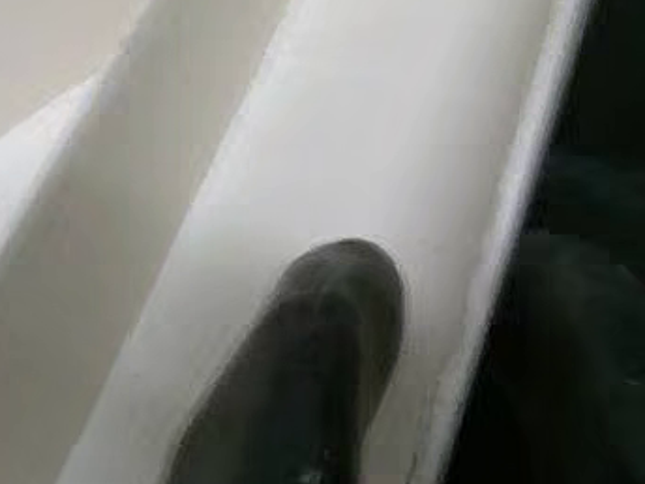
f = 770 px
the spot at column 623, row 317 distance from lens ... 6.8 cm
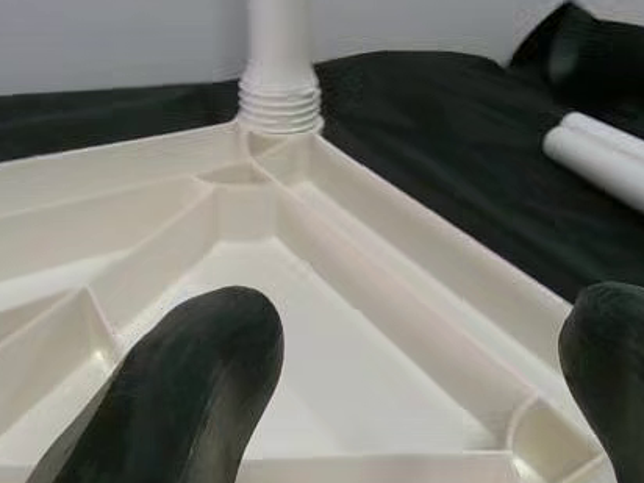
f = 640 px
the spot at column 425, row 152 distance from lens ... 47.8 cm
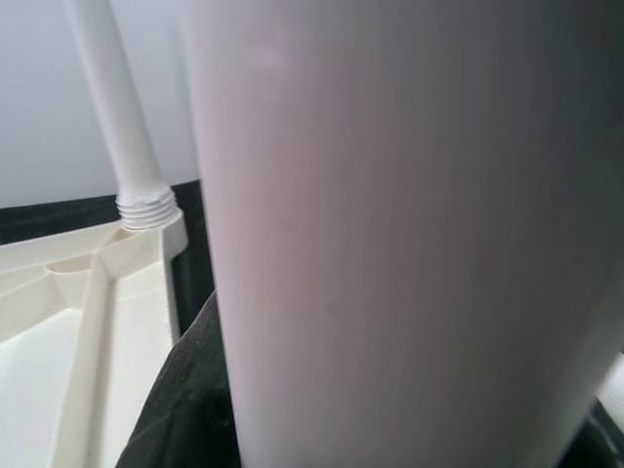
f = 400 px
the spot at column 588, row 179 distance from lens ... 5.1 cm
